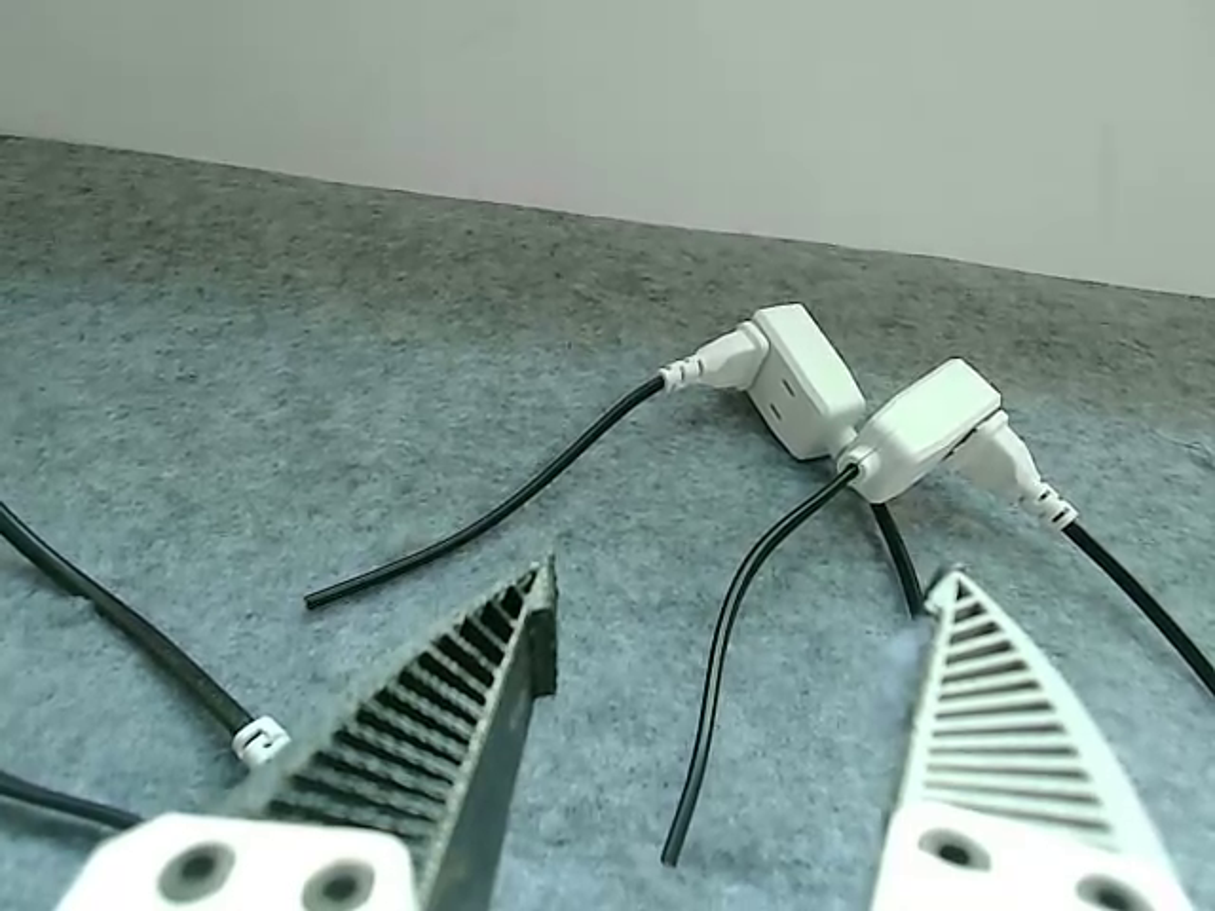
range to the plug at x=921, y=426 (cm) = 25
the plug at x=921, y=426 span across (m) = 0.02
